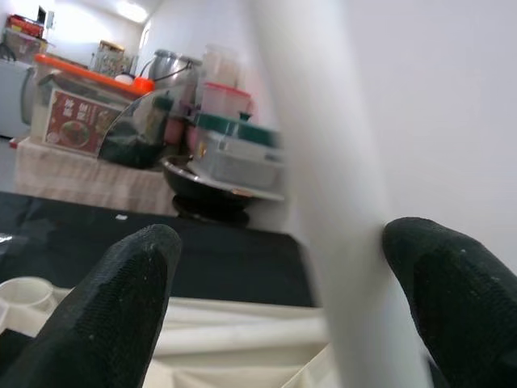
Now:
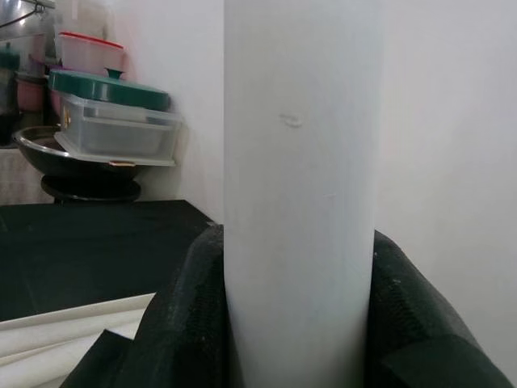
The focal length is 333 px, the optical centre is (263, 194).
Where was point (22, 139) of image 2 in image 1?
[166, 164]
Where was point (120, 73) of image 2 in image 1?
[249, 116]
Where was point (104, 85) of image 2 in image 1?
[236, 125]
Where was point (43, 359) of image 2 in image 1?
[191, 330]
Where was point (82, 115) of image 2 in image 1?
[218, 147]
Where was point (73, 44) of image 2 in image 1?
[212, 92]
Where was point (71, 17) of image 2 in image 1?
[213, 72]
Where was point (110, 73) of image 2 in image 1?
[241, 116]
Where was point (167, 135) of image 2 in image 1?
[281, 172]
